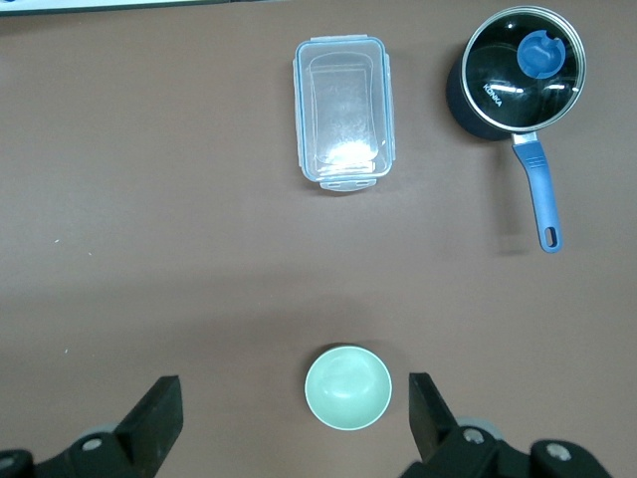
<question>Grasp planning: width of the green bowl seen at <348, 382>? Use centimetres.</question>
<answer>13.9 centimetres</answer>
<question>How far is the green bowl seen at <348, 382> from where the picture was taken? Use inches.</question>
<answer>25.2 inches</answer>
